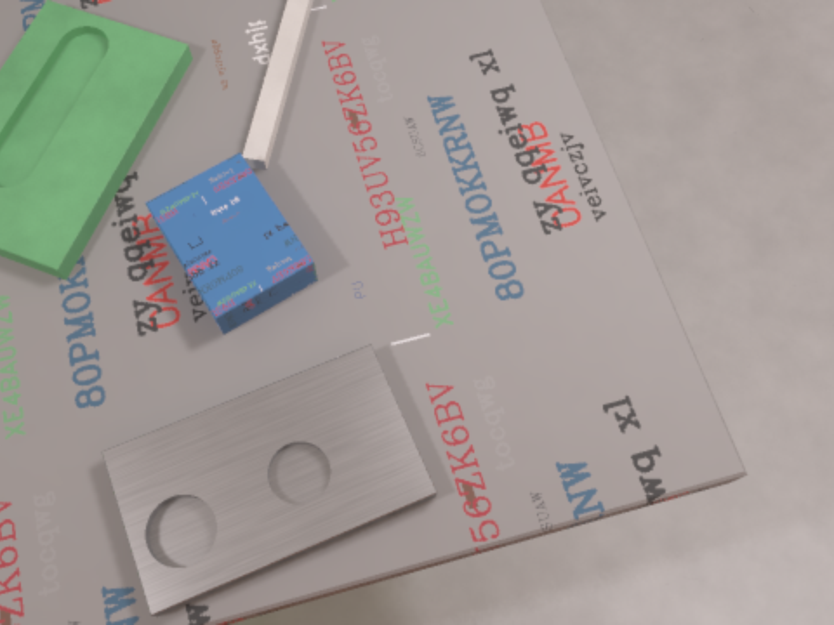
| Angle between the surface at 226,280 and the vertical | 90 degrees |
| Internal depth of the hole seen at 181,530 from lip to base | 1 cm |
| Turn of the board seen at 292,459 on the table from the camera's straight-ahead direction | 62 degrees |
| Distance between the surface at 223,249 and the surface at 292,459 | 13 cm |
